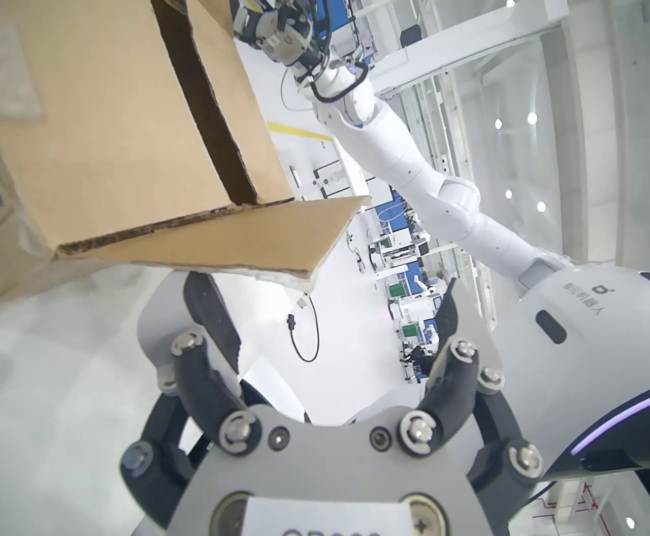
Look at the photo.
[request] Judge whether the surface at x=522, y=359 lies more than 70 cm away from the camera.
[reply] No
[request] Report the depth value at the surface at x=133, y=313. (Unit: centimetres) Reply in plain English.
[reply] That's 26.8 cm.
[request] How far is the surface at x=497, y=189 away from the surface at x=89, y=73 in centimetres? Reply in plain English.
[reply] About 687.1 cm, straight-line.
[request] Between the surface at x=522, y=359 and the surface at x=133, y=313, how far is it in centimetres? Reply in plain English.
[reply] approx 51.1 cm
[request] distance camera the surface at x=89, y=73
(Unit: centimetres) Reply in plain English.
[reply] 12.3 cm from the camera.
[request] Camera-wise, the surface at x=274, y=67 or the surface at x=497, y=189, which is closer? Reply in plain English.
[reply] Should be the surface at x=274, y=67.
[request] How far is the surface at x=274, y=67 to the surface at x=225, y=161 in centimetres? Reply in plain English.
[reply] Best guess: 334.2 cm.
